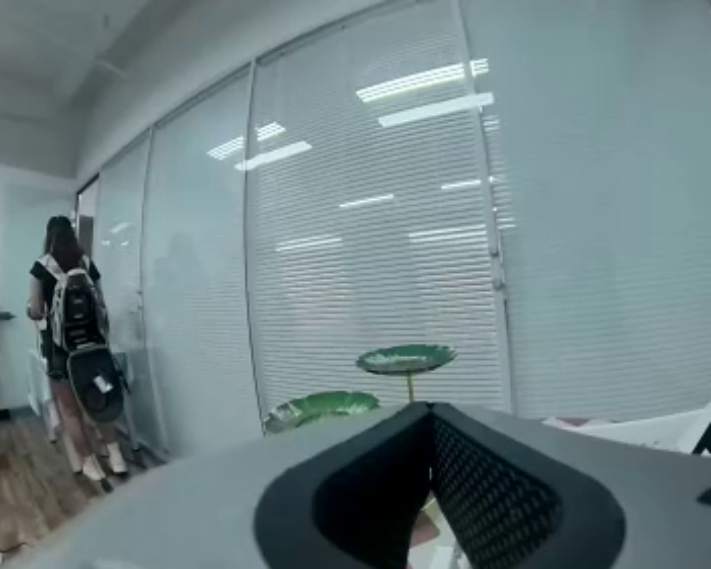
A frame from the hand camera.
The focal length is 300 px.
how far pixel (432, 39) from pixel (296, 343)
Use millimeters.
~1384 mm.
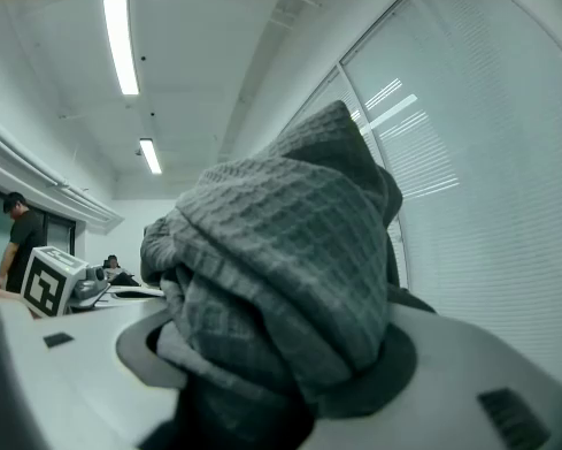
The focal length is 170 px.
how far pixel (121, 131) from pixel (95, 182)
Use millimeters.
~1279 mm.
